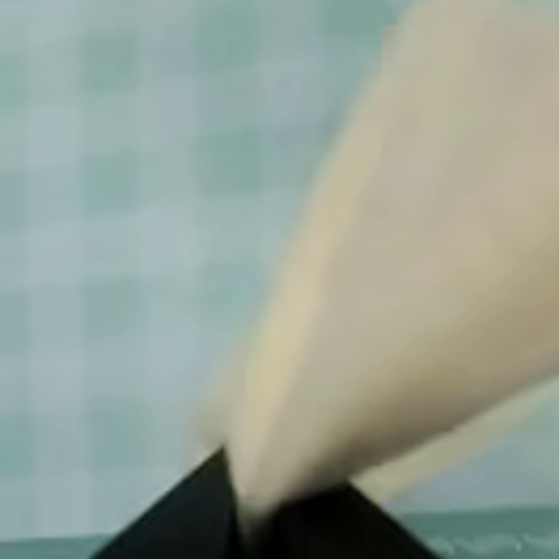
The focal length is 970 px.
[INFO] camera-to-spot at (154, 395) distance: 59.0 cm
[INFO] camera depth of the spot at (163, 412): 58.8 cm
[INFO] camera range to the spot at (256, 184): 58.3 cm
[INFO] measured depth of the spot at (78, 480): 60.1 cm
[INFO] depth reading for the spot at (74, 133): 62.6 cm
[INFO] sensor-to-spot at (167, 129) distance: 60.6 cm
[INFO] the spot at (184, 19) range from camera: 60.9 cm
